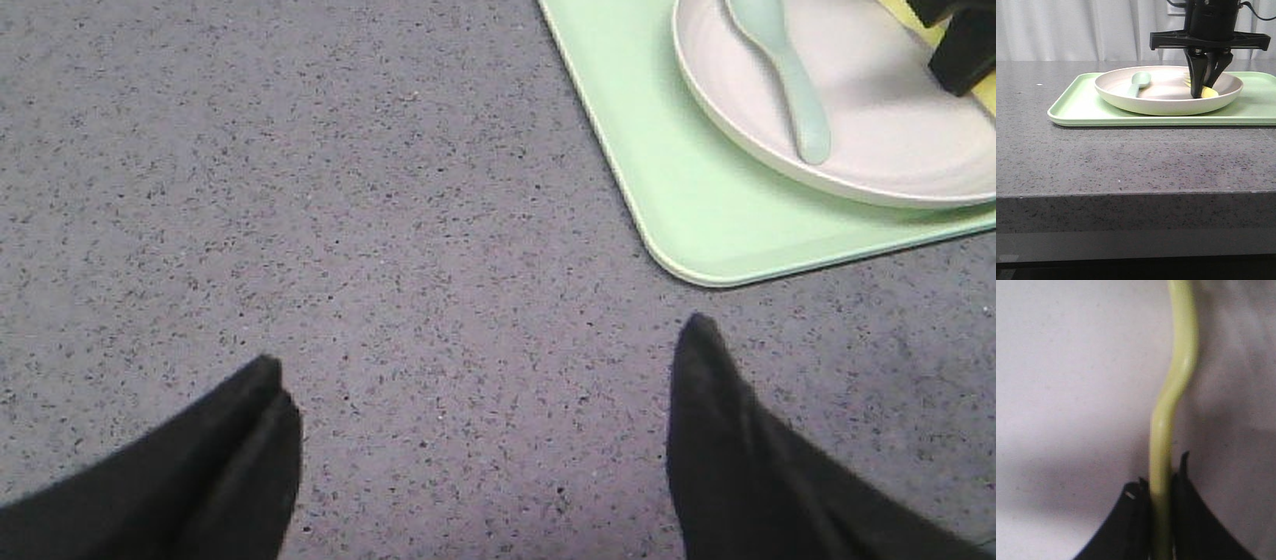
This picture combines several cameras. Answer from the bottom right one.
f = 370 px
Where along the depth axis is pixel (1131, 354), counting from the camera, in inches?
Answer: about 5 inches
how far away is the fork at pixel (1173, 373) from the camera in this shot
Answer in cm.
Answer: about 12 centimeters
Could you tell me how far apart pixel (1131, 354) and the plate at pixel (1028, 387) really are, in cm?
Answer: about 4 centimeters
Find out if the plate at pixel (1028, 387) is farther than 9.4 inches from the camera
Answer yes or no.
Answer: no
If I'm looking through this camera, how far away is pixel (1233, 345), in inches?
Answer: about 5 inches
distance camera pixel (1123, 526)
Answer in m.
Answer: about 0.09 meters
